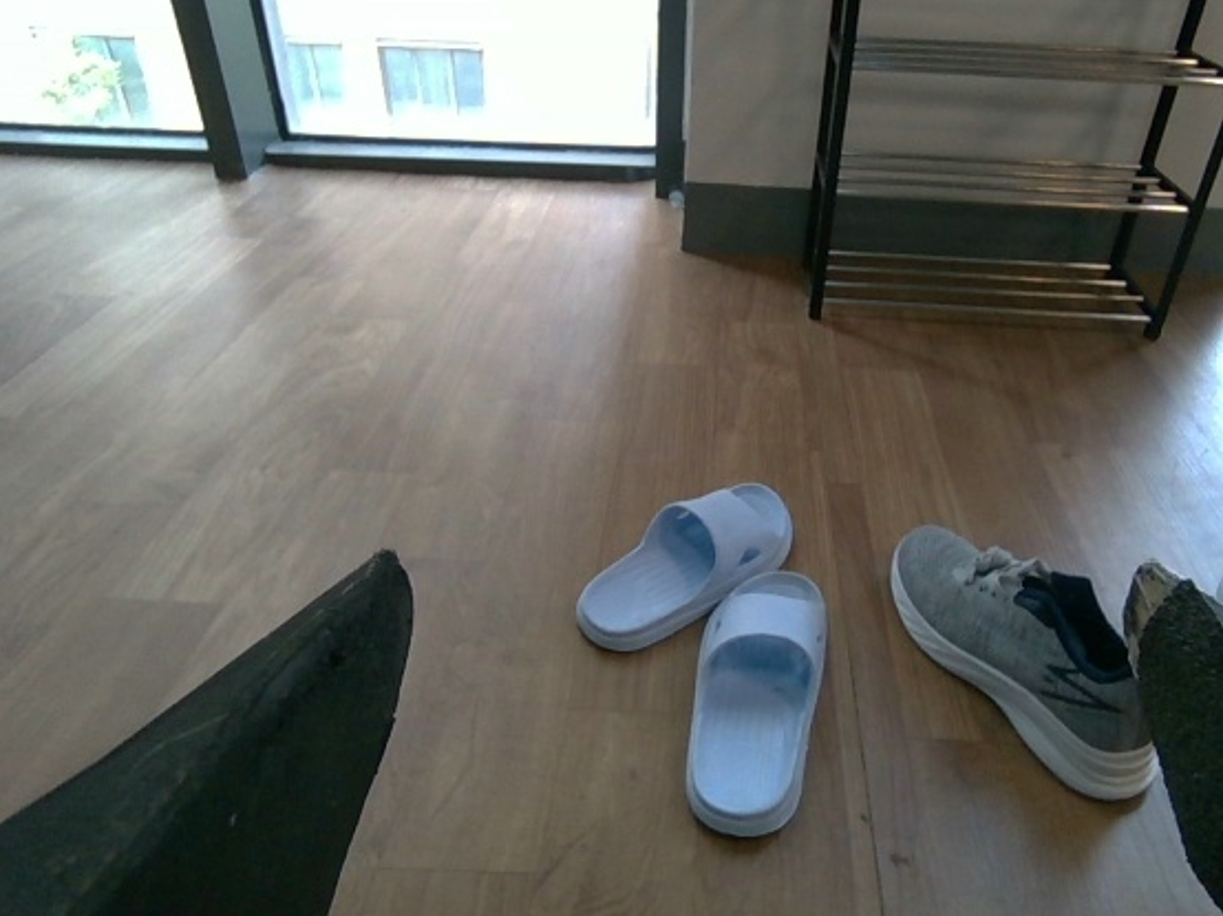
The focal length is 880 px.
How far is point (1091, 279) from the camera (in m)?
1.348
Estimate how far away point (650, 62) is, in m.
1.936
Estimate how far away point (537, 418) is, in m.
1.010
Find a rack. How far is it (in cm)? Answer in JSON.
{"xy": [1126, 188], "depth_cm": 132.3}
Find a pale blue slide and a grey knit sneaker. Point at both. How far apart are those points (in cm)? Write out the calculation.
Pale blue slide: pixel (762, 645), depth ≈ 69.7 cm
Grey knit sneaker: pixel (1023, 630), depth ≈ 67.4 cm
Gap in the image plane ≈ 19.9 cm
Depth gap = 69.7 − 67.4 = 2.3 cm
Straight-line distance = √(gap in the image plane² + depth gap²) = √(19.9² + 2.3²) = 20.0 cm
